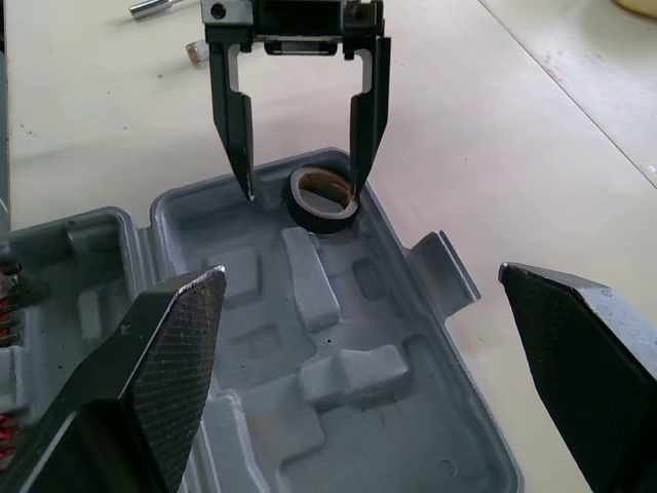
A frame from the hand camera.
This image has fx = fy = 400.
Measured from the camera, the farther of point column 348, row 20 and point column 277, row 261 is point column 277, row 261.
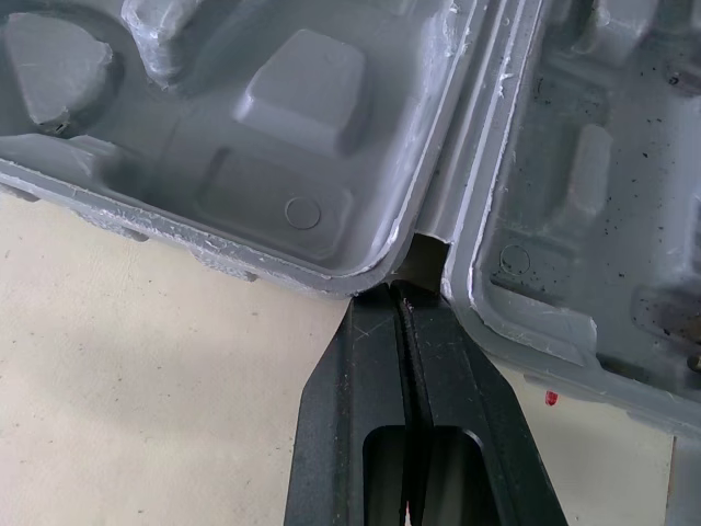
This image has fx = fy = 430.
Measured from the camera, the farther of point column 636, row 252 and point column 460, row 407 is point column 636, row 252.
